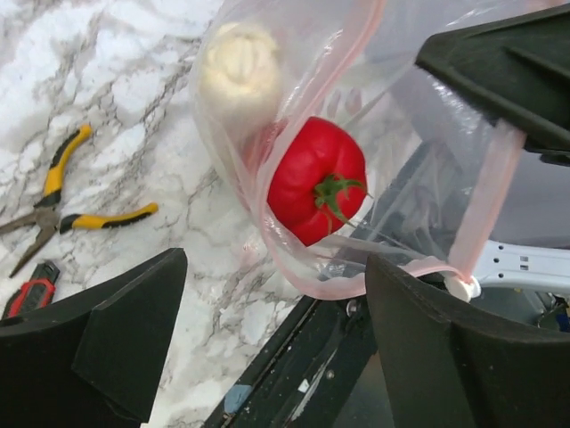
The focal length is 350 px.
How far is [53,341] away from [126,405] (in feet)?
0.14

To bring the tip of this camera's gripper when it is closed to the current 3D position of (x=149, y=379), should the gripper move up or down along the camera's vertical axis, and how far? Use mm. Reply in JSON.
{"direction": "down", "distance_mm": 35}

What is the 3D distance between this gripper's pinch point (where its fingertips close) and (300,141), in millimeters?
74

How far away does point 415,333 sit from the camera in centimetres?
9.1

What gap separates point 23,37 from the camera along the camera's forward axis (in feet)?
1.17

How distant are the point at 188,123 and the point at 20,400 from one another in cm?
40.7

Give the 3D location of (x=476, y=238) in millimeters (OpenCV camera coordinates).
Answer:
(104, 11, 190)

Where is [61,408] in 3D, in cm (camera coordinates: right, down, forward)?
(-4.8, 4.1, 7.3)

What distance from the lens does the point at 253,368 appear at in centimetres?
43.0

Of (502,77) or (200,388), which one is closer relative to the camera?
(502,77)

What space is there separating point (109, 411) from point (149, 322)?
0.03m

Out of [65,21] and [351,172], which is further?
[65,21]

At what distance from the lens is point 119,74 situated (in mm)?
400

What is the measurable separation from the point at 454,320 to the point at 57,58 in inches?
17.77

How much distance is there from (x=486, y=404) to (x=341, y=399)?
476mm

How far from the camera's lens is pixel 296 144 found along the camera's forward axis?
0.19 meters

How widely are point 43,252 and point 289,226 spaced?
11.03 inches

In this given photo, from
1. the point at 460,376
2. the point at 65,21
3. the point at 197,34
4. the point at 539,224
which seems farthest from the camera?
the point at 539,224

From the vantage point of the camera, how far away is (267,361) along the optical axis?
0.44 meters

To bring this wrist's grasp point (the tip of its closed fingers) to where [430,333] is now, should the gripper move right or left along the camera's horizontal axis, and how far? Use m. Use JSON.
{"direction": "right", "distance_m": 0.040}

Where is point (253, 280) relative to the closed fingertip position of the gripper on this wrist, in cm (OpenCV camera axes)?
(-3.7, 6.1, 29.8)

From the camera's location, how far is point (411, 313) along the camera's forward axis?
94 mm

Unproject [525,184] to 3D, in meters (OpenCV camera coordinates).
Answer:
(0.441, -0.063, 0.637)

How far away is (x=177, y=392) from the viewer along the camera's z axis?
380 mm

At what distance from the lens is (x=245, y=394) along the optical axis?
420 millimetres

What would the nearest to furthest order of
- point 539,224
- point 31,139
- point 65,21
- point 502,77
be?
point 502,77 < point 31,139 < point 65,21 < point 539,224
